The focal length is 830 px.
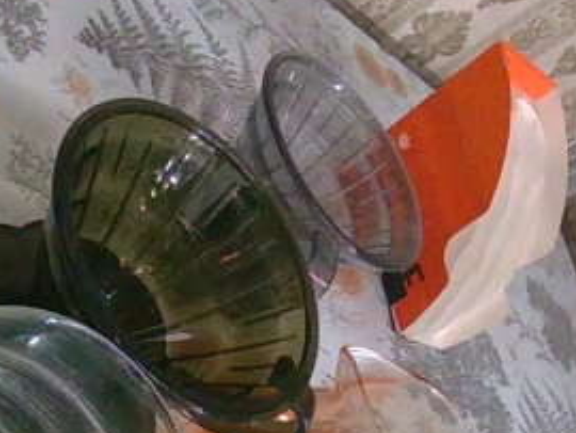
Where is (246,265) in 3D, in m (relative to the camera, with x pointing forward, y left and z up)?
(0.291, 0.015, -0.017)

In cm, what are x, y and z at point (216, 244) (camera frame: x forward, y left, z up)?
(29.3, 2.5, -1.0)

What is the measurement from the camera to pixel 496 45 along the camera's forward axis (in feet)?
1.59

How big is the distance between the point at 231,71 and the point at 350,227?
14.9 centimetres

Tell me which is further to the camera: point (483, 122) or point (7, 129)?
point (483, 122)

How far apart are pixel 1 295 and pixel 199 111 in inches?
8.02

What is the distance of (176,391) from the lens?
0.701 ft

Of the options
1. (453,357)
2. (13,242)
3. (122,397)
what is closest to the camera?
(122,397)

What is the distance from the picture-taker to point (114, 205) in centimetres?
28.0

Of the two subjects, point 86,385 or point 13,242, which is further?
point 13,242

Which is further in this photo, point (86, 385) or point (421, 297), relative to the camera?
point (421, 297)

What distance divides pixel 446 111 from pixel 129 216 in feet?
0.88

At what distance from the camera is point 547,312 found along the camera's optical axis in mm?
739

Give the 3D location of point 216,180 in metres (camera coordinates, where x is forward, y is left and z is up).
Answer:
(0.287, 0.025, 0.012)

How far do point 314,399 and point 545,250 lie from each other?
0.897 ft

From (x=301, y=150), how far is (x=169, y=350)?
0.14 m

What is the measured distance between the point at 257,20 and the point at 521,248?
225 mm

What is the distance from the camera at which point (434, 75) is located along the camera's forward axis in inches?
32.55

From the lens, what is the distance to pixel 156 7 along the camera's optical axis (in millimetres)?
462

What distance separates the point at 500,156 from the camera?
0.47m

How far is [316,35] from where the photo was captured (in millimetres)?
622

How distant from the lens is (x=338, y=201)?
0.40 m

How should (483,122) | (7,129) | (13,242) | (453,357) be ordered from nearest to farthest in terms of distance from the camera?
(13,242) < (7,129) < (483,122) < (453,357)
